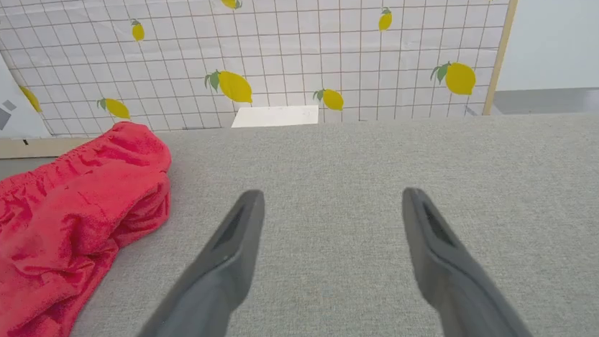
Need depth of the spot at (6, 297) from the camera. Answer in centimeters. ~26.5 cm
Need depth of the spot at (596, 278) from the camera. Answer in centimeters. ~22.3 cm
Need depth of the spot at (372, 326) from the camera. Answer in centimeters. ~21.6 cm
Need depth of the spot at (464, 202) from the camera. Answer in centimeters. ~29.4 cm
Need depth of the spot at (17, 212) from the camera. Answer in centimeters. ~32.1 cm
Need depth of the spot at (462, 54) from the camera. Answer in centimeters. ~85.6 cm
